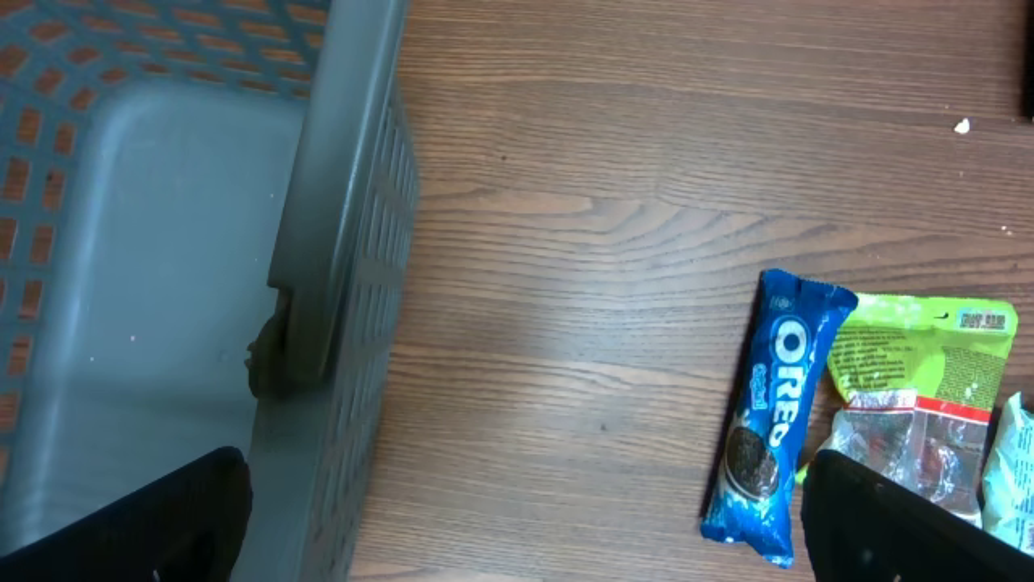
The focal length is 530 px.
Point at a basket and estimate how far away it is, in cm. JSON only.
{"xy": [210, 188], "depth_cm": 36.8}
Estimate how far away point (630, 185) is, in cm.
39.5
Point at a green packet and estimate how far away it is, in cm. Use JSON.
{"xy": [921, 348], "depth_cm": 36.0}
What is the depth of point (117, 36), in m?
0.309
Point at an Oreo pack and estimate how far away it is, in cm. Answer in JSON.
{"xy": [805, 306], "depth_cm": 36.0}
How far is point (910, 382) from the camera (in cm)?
35.0
